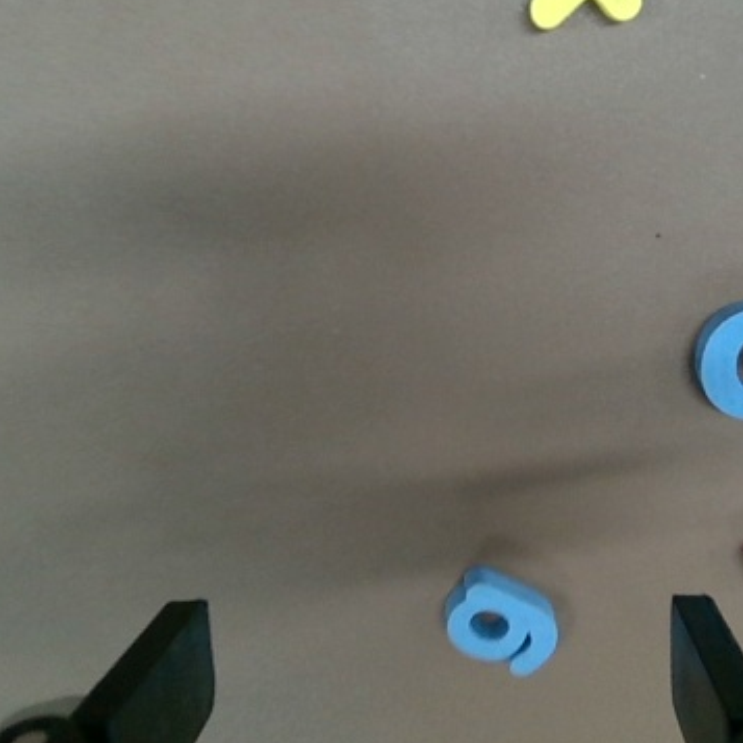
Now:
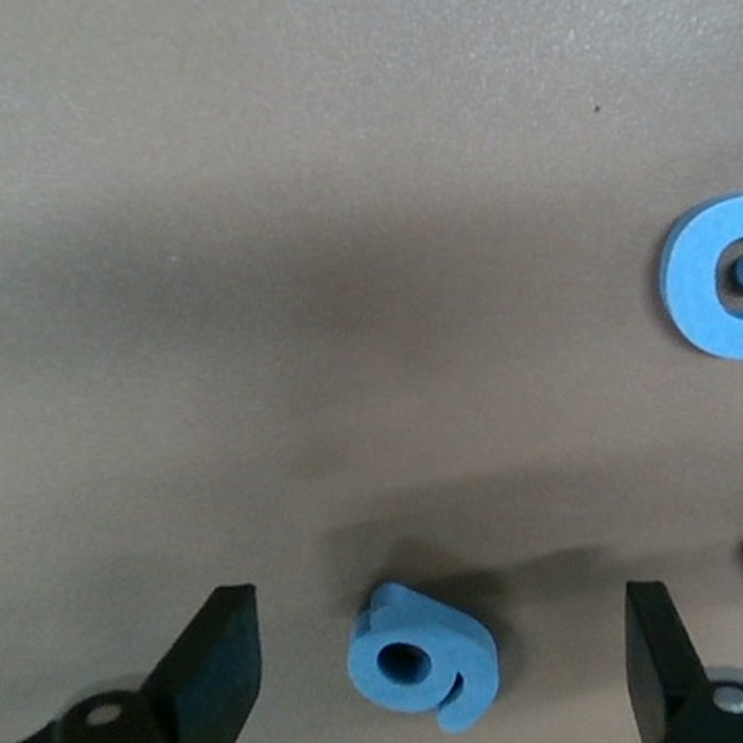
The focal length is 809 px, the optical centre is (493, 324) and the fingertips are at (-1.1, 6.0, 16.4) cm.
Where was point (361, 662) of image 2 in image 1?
[456, 624]
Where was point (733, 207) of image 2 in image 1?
out of view
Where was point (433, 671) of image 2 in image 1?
[510, 631]
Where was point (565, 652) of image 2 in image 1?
[605, 615]
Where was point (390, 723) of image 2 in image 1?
[470, 665]
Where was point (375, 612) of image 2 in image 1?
[469, 588]
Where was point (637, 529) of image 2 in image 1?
[664, 529]
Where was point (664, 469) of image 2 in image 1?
[688, 490]
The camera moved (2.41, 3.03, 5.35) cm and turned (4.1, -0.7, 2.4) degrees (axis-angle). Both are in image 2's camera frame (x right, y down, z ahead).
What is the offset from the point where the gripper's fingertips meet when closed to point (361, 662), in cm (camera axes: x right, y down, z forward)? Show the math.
In image 1: (456, 624)
Lens distortion: small
Without the rotation = (456, 624) rotated by (-4.1, 0.7, -2.4) degrees = (479, 693)
Disparity in x = 479 - 361 = 118 px
Pixels from centre = 479 - 493 = -14 px
Depth = (focal length · move right - pixels from centre · move ahead) / disparity = (809 · 2.41 - (-14) · 5.35) / 118 = (1949.69 - (-74.9)) / 118 = 2024.59 / 118 = 17.2 cm
Right of the camera = (x - centre x) · depth / focal length = (361 - 493) · 17.2 / 809 = -2.8 cm
Down from the camera = (y - centre y) · depth / focal length = (662 - 324) · 17.2 / 809 = 7.2 cm
Offset = (right, down, depth) - fingertips = (-2.8, 7.2, 17.2) - (-1.1, 6.0, 16.4) = (-1.7, 1.2, 0.8) cm
Between the fingers? maybe
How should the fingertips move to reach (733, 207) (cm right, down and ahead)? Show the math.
In image 1: out of view, so can't triangulate
Estimated depth ≈ 14.6 cm
Right of the camera = (x - centre x) · depth / focal length = (733 - 493) · 14.6 / 809 = 4.3 cm
Down from the camera = (y - centre y) · depth / focal length = (207 - 324) · 14.6 / 809 = -2.1 cm
Offset = (right, down, depth) - fingertips = (4.3, -2.1, 14.6) - (-1.1, 6.0, 16.4) = (5.4, -8.1, -1.8) cm
Between the fingers? no
